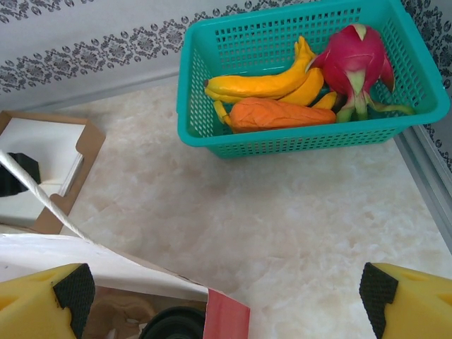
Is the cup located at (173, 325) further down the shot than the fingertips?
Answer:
Yes.
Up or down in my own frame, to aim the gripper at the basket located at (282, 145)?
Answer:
Move the gripper down.
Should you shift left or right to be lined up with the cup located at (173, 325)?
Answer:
From what I can see, left.
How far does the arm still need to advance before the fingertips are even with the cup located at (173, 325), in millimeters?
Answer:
Approx. 105mm.
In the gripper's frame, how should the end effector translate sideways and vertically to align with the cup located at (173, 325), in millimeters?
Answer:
Go 51mm left and 175mm down.
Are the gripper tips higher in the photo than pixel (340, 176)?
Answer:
No.
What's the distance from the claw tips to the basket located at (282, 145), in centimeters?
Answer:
About 34.8cm.
